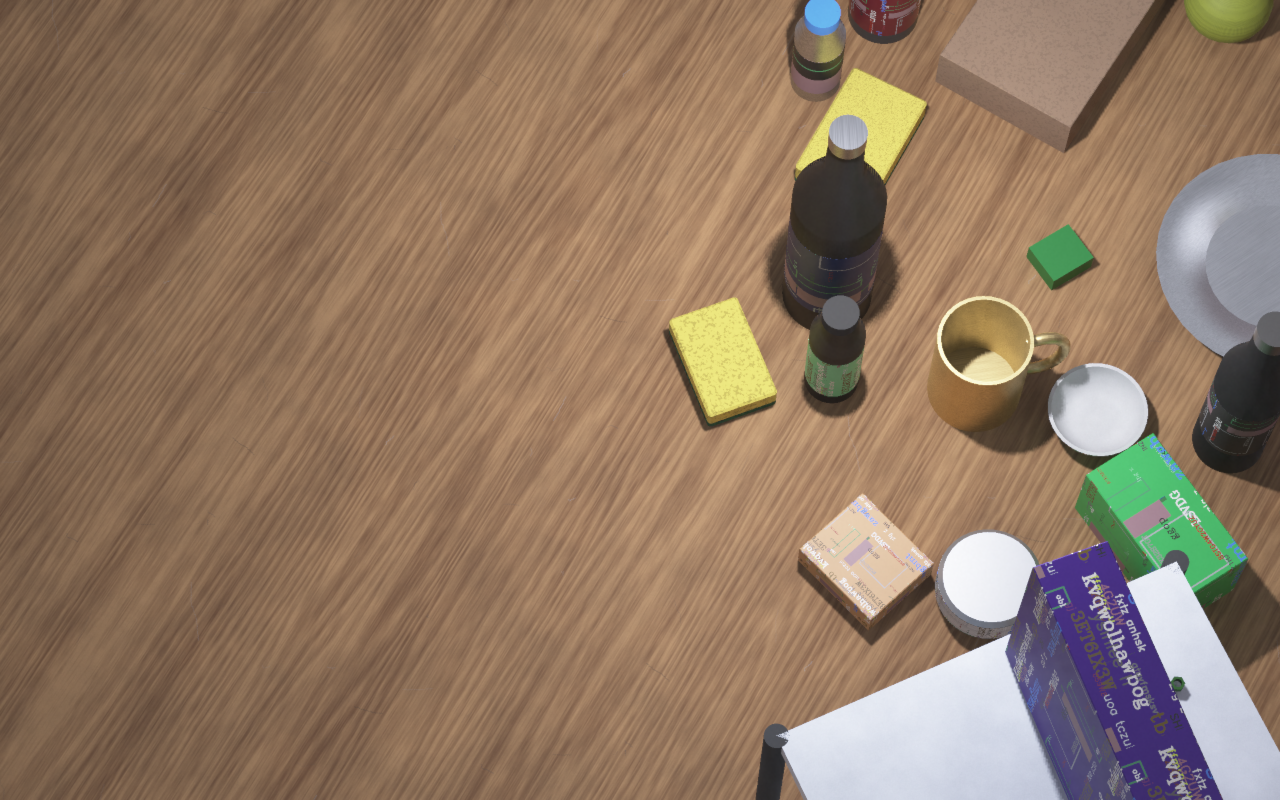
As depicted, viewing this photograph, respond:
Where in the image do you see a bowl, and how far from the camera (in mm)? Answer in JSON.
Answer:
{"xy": [1097, 409], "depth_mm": 2892}

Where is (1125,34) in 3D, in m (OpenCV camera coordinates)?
(0.417, -0.314, 2.974)

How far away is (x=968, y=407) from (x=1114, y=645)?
529mm

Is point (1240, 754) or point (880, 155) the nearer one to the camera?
point (1240, 754)

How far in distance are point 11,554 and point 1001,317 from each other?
2.740 ft

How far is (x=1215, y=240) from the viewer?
9.684 feet

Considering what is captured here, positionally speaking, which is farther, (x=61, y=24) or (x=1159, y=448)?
(x=61, y=24)

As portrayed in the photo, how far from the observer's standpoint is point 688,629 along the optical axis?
9.256 ft

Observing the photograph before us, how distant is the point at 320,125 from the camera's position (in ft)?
9.821

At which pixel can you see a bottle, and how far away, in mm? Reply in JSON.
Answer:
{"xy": [834, 226], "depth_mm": 2740}

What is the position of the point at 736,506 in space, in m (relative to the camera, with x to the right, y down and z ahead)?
(0.080, 0.088, 2.862)

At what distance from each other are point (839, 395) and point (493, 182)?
35.6 centimetres

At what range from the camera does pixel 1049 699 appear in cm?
244.4

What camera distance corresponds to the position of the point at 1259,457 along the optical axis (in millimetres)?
2876

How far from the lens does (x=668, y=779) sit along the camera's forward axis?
277.3 cm

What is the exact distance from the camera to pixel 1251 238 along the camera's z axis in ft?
9.687

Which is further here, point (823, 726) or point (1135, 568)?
point (1135, 568)

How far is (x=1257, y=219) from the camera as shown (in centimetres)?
295.9

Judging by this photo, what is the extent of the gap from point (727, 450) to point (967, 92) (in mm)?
390
